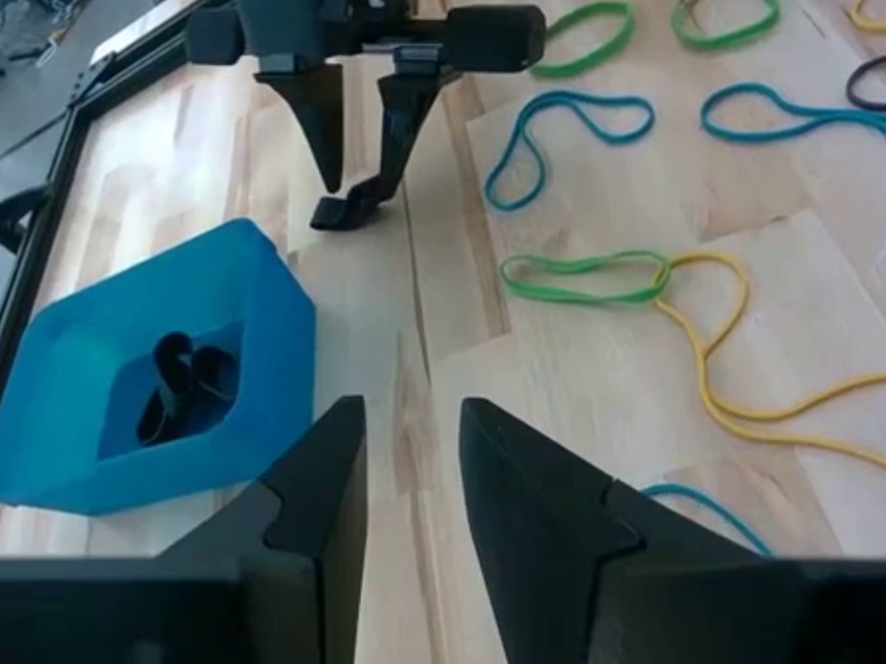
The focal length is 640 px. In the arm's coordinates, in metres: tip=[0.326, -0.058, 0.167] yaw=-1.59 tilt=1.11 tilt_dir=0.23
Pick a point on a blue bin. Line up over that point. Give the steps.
Blue bin: at (217, 290)
Going straight down, the gripper lands at: (603, 640)
Error right in the picture ≈ -0.169 m
Error up in the picture ≈ 0.204 m
Picture right, in the arm's axes = (cos(yaw), sin(yaw)) = (cos(-1.59), sin(-1.59)) = (-0.019, -1.000)
Picture up, in the arm's axes = (-sin(yaw), cos(yaw)) = (1.000, -0.019)
Move = error right * picture right + error up * picture up = -0.169 * (-0.019, -1.000) + 0.204 * (1.000, -0.019) = (0.207, 0.165) m
Target = tip + move = (0.326, -0.058) + (0.207, 0.165) = (0.533, 0.107) m
Length of the move = sqrt(0.207^2 + 0.165^2) = 0.265 m
Lined up to begin with (within 0.02 m)? 0.265 >= 0.02, so no
